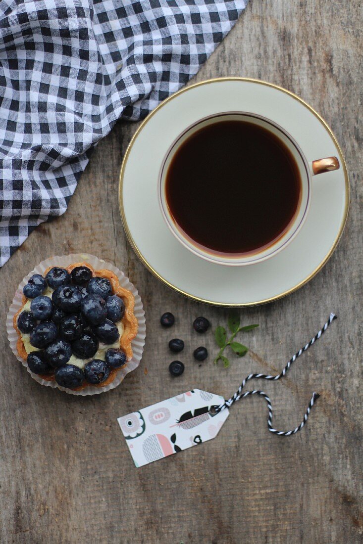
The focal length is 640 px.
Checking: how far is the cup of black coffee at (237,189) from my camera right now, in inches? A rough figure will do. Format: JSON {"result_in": 15}
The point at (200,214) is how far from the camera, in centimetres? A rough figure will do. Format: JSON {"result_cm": 39}
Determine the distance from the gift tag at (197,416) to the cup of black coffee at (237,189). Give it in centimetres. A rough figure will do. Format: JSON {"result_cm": 15}
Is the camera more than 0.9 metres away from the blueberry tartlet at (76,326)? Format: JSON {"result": false}
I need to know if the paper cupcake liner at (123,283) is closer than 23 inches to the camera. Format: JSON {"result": true}
